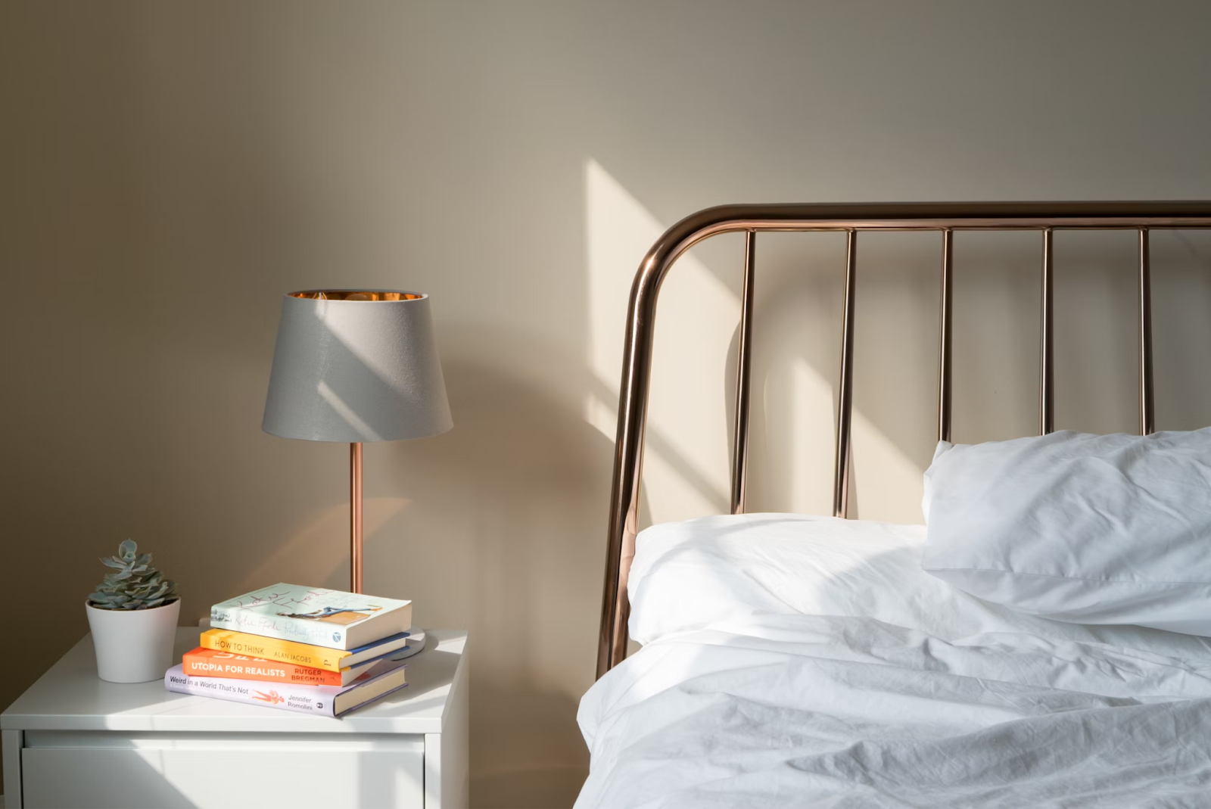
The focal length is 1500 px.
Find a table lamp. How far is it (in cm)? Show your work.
Location: (355, 379)
Endpoints: (355, 290), (357, 590)
Size in the image = √((357 - 355)² + (590 - 290)²) = 300 px
Actual size ≈ 34.4 cm
Distance from the camera = focal length · actual size / size in the image = 1500 · 34.4 / 300 = 172.0 cm
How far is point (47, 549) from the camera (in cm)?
198.1
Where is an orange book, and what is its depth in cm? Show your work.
Location: (258, 669)
Endpoints: (181, 661), (353, 678)
Size in the image = √((353 - 181)² + (678 - 661)²) = 173 px
Actual size ≈ 19.2 cm
Distance from the camera = focal length · actual size / size in the image = 1500 · 19.2 / 173 = 166.5 cm
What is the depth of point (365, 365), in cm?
171.6
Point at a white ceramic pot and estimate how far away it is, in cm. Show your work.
Location: (133, 641)
Endpoints: (96, 651), (175, 631)
Size in the image = √((175 - 96)² + (651 - 631)²) = 81 px
Actual size ≈ 9.4 cm
Distance from the camera = focal length · actual size / size in the image = 1500 · 9.4 / 81 = 174.1 cm
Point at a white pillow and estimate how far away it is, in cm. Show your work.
Location: (821, 581)
Endpoints: (637, 557), (1199, 639)
Size in the image = √((1199 - 637)² + (639 - 557)²) = 568 px
Actual size ≈ 61.5 cm
Distance from the camera = focal length · actual size / size in the image = 1500 · 61.5 / 568 = 162.4 cm
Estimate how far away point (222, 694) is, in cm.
167.7
